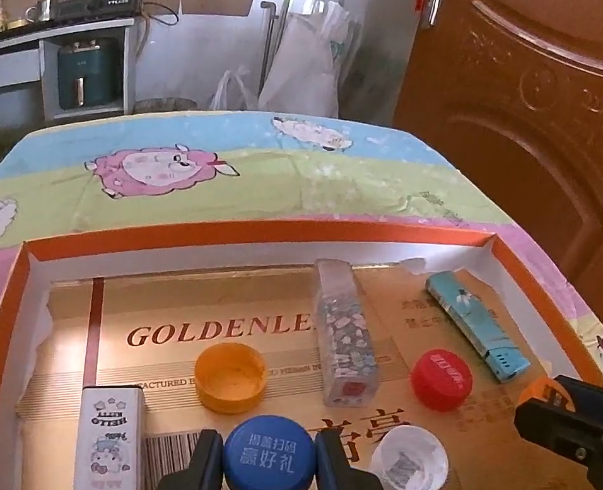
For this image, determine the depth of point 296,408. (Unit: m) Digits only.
0.148
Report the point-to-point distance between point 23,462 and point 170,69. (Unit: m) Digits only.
1.867
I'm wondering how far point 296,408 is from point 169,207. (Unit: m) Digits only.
0.176
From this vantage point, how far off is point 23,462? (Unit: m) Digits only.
0.102
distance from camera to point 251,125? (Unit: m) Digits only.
0.439
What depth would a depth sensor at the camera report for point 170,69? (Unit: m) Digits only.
1.641
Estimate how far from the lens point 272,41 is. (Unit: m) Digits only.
1.709
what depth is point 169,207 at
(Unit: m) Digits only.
0.265
